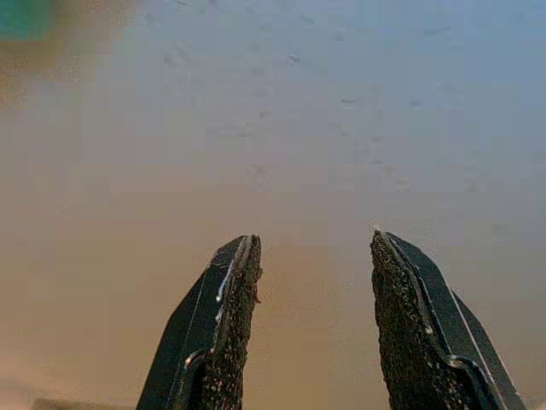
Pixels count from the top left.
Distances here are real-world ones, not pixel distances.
direct distance the spot at pixel (277,160)–the spot at pixel (212,304): 15 cm.
closest to lens, the spot at pixel (259,131) or the spot at pixel (212,304): The spot at pixel (212,304).
lens-to-spot at pixel (193,41) distance: 18 cm.
farther from lens, the spot at pixel (277,160) or the spot at pixel (413,303): The spot at pixel (277,160).
the spot at pixel (226,23) vs the spot at pixel (174,354) farther: The spot at pixel (226,23).
point-to-point distance the spot at pixel (226,23)–the spot at pixel (174,354): 15 cm.
point-to-point distance the spot at pixel (259,131)–the spot at pixel (193,41): 6 cm.
